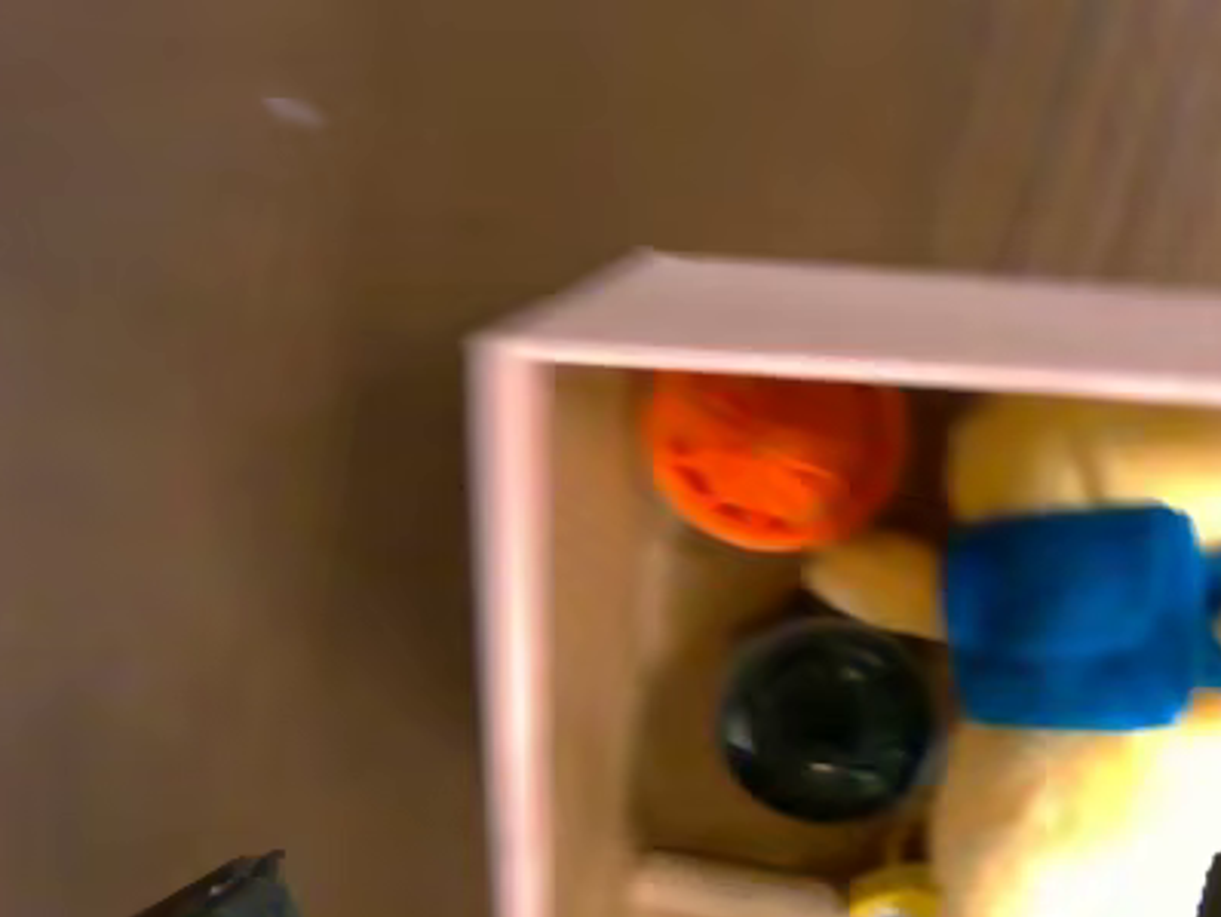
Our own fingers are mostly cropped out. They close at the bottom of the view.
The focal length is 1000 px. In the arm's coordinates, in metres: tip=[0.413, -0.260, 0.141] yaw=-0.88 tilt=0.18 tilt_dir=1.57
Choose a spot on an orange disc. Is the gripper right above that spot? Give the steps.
Orange disc: pixel (774, 449)
Where the gripper would land: (829, 548)
Offset right in the picture ≈ -0.011 m
Offset up in the picture ≈ 0.020 m
Picture right, in the arm's axes = (cos(yaw), sin(yaw)) = (cos(-0.88), sin(-0.88)) = (0.637, -0.771)
Picture up, in the arm's axes = (-sin(yaw), cos(yaw)) = (0.771, 0.637)
Move = offset right × picture right + offset up × picture up = -0.011 × (0.637, -0.771) + 0.020 × (0.771, 0.637) = (0.008, 0.021) m
Target = tip + move = (0.413, -0.260) + (0.008, 0.021) = (0.421, -0.239) m
Distance to move = √(0.008² + 0.021²) = 0.022 m
Lined up (within 0.02 m)? 0.022 ≥ 0.02, so no
